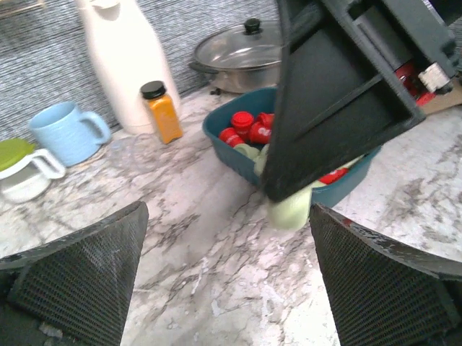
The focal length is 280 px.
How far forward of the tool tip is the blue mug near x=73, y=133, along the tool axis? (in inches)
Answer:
11.2 inches
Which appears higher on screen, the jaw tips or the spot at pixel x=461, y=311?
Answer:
the jaw tips
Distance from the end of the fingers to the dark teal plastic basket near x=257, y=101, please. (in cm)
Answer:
38.4 centimeters
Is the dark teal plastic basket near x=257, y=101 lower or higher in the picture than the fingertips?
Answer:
higher
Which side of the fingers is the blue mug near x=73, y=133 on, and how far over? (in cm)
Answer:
left: 26.8 centimeters
